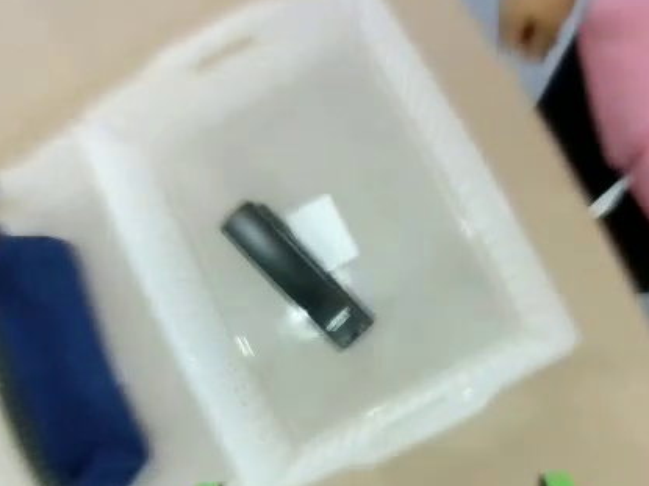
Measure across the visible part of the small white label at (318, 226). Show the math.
True size: about 5.3 cm
Edges: (305, 203), (341, 265)
Size in pixels = sqrt((341 - 305)^2 + (265 - 203)^2) = 72 px
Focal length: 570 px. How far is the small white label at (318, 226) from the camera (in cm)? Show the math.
Depth = focal length * true size / size in pixels = 570 * 5.3 / 72 = 42.0 cm
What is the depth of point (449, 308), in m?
0.392
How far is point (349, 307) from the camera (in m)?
0.361
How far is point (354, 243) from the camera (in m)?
0.397
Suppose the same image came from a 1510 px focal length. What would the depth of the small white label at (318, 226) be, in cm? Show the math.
Depth = focal length * true size / size in pixels = 1510 * 5.3 / 72 = 111.2 cm
